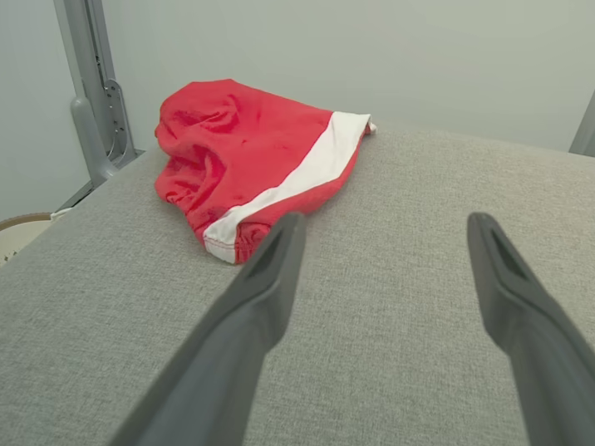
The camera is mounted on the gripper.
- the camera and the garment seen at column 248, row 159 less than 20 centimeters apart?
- No
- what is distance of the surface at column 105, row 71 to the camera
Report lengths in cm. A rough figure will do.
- 89 centimeters
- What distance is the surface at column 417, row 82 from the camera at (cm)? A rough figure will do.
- 75 centimeters
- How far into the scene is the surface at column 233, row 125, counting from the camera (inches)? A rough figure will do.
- 16 inches
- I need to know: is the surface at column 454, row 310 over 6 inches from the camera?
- Yes
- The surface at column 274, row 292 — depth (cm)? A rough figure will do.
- 8 centimeters
